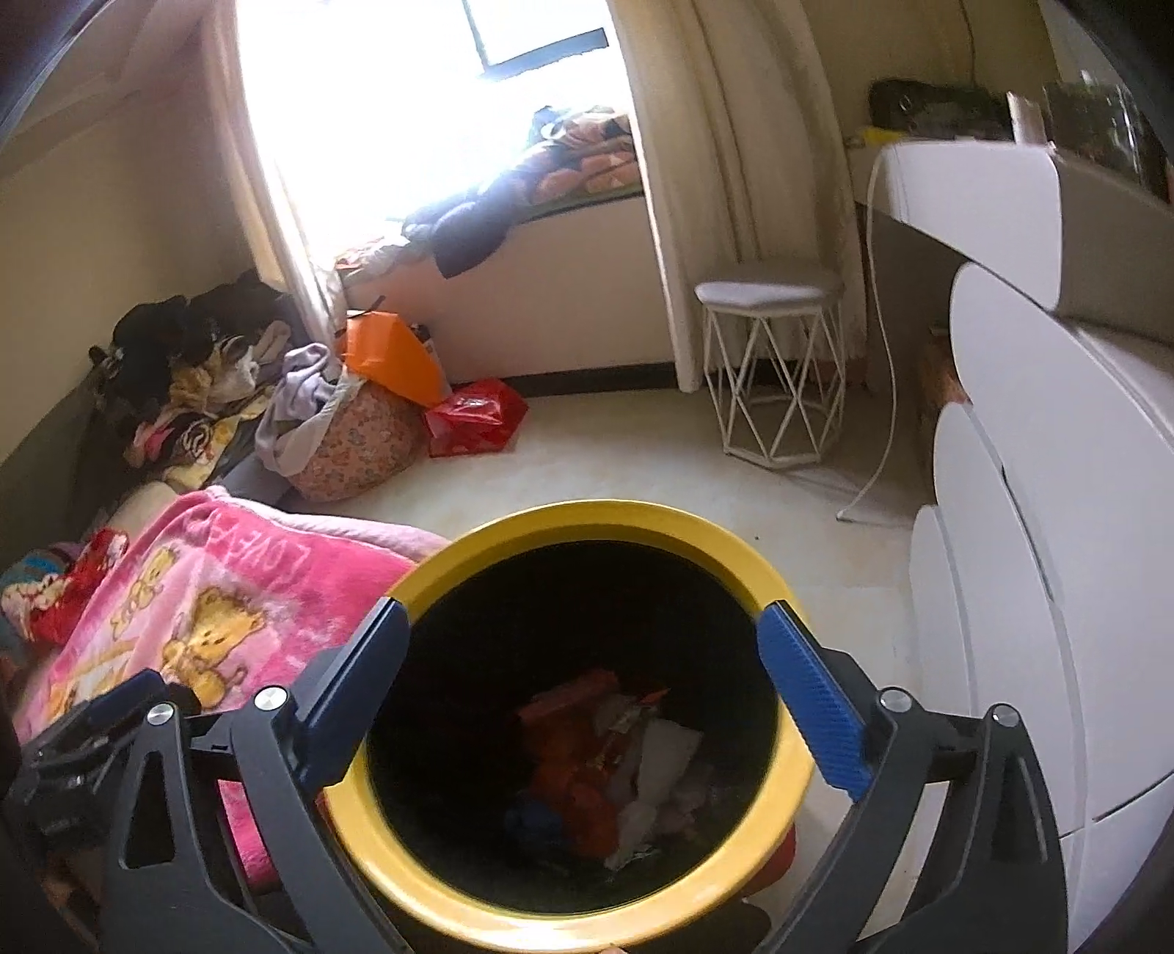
breadth of the red bag (cm): 37.4
camera proximity the pink bear blanket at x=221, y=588 vs the red bag: pink bear blanket
front-most of the laundry basket, the trash: trash
3D dist the red bag at x=478, y=415 to the pink bear blanket (cm): 116.0
